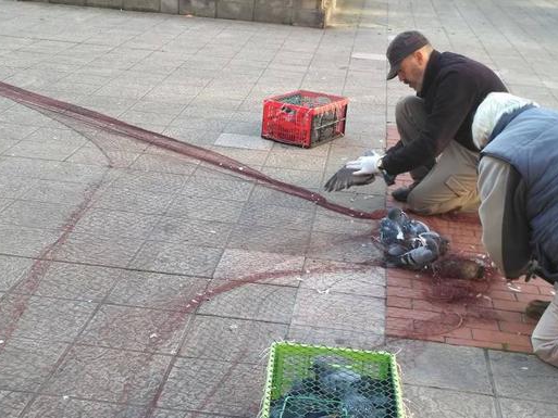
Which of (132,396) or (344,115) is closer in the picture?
(132,396)

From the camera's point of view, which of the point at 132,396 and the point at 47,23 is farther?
the point at 47,23

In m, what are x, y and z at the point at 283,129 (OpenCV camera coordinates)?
(0.04, -0.74, 6.48)

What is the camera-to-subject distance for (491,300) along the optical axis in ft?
13.5

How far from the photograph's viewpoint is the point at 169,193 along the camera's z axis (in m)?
5.21

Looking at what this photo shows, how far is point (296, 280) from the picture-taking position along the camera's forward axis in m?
4.16

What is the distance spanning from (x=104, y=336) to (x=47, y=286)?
24.3 inches

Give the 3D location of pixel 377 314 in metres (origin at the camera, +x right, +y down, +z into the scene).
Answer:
(0.55, 0.59, 3.87)

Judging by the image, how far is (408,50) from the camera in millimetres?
4646

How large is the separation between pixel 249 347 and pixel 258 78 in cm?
586

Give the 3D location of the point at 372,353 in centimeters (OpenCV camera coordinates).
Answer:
(38, 59, 282)

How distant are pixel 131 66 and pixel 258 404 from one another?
21.9 ft

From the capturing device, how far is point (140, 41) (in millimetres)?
10432

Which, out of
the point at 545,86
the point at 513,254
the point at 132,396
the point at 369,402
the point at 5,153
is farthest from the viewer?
the point at 545,86

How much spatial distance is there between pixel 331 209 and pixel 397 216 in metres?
0.68

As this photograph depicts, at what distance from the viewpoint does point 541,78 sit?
33.1 feet

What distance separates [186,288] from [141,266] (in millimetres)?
368

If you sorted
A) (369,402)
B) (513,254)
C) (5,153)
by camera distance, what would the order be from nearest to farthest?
(369,402), (513,254), (5,153)

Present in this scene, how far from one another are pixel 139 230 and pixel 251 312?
1.20m

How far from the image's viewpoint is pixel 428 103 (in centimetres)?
487

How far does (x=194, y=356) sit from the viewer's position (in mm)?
3402

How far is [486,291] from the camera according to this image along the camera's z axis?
4219 millimetres

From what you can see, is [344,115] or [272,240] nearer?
[272,240]
